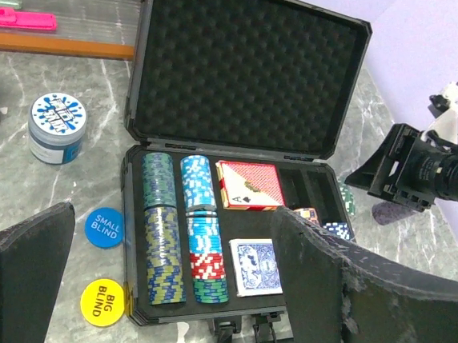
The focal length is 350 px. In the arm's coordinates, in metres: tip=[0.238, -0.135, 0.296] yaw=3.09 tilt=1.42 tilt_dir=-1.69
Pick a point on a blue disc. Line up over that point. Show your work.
Blue disc: at (104, 226)
Where the gripper would land: (80, 303)
Gap right in the image ≈ 0.014 m
Gap up in the image ≈ 0.090 m
Image right, in the arm's axes = (cos(yaw), sin(yaw)) = (cos(3.09), sin(3.09)) = (-0.999, 0.052)
Image up, in the arm's axes = (-sin(yaw), cos(yaw)) = (-0.052, -0.999)
Move = gap right × image right + gap up × image up = 0.014 × (-0.999, 0.052) + 0.090 × (-0.052, -0.999) = (-0.019, -0.089) m
New position = tip + move = (0.238, -0.135) + (-0.019, -0.089) = (0.219, -0.224) m
Distance to move = √((-0.019)² + (-0.089)²) = 0.091 m
Lined up before the move (within 0.02 m)? 0.091 ≥ 0.02, so no
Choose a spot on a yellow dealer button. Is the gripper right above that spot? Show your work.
Yellow dealer button: at (102, 302)
Where the gripper would land: (80, 303)
Gap right in the image ≈ 0.023 m
Gap up in the image ≈ 0.002 m
Image right, in the arm's axes = (cos(yaw), sin(yaw)) = (cos(3.09), sin(3.09)) = (-0.999, 0.052)
Image up, in the arm's axes = (-sin(yaw), cos(yaw)) = (-0.052, -0.999)
Move = gap right × image right + gap up × image up = 0.023 × (-0.999, 0.052) + 0.002 × (-0.052, -0.999) = (-0.023, -0.001) m
New position = tip + move = (0.238, -0.135) + (-0.023, -0.001) = (0.215, -0.136) m
Distance to move = √((-0.023)² + (-0.001)²) = 0.023 m
Lined up (within 0.02 m)? 0.023 ≥ 0.02, so no
